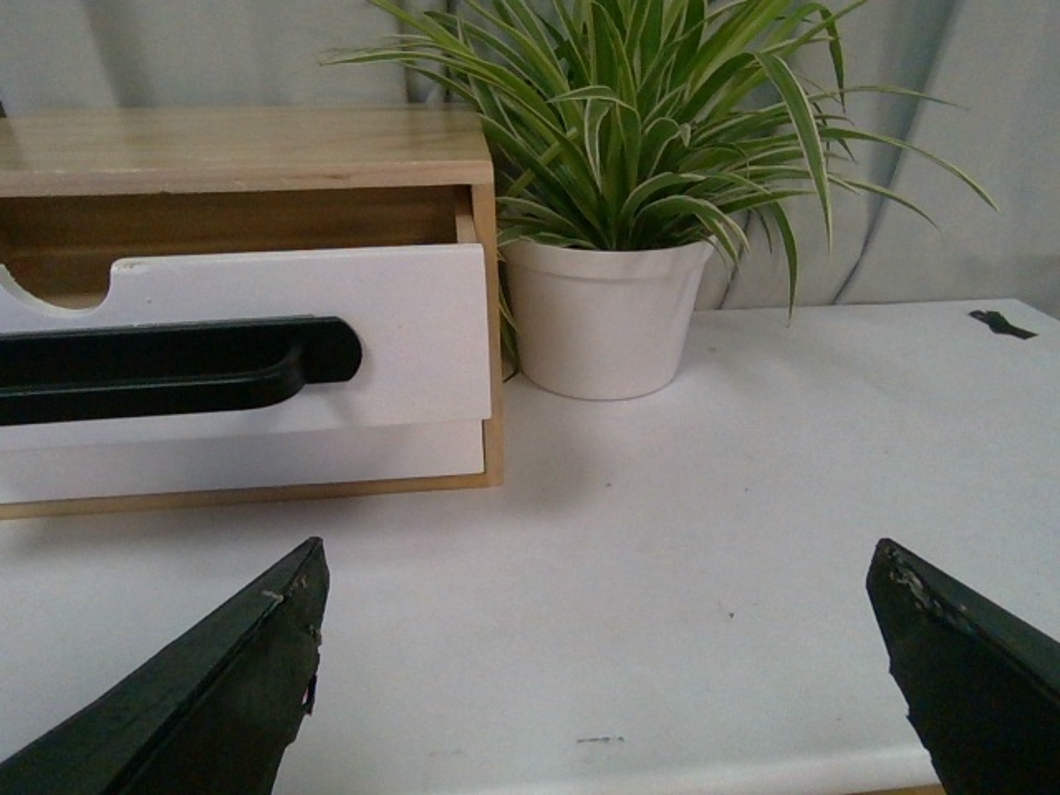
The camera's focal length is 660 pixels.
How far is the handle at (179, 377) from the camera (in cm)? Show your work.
Actual span ≈ 3.5 cm
Edge pixels: (177, 325), (182, 413)
Span in the image = √((182 - 177)² + (413 - 325)²) = 88 px
Depth = focal length × actual span / span in the image = 660 × 3.5 / 88 = 26.2 cm
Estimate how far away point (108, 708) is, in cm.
6.5
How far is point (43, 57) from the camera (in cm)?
50.8
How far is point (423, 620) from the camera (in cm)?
34.8
